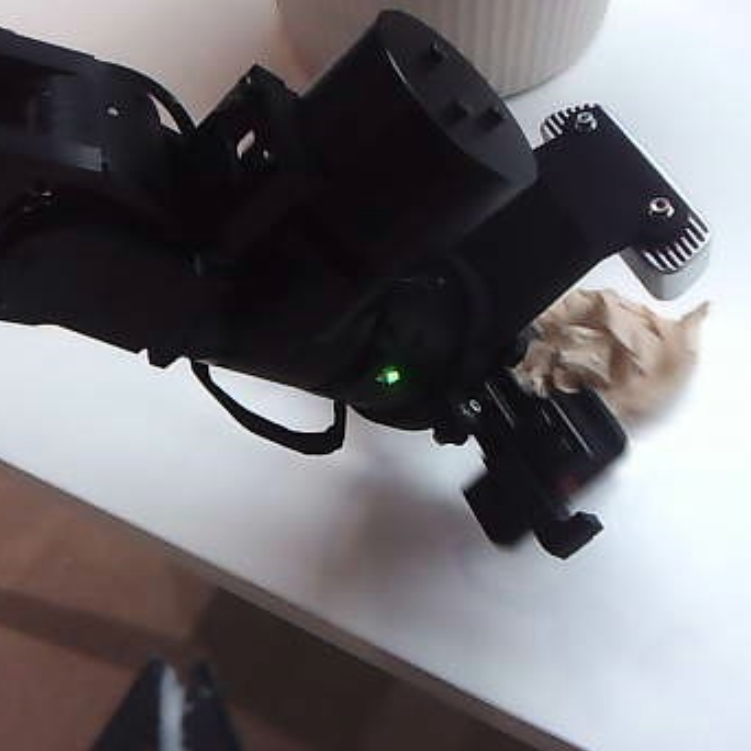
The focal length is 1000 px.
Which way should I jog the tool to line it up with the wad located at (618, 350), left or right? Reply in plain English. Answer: Going by the photo, right.
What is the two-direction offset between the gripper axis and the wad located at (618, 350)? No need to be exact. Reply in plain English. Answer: Go 15 cm to the right and 16 cm down.
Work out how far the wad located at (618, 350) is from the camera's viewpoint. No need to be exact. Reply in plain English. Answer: It's roughly 42 cm from the lens.
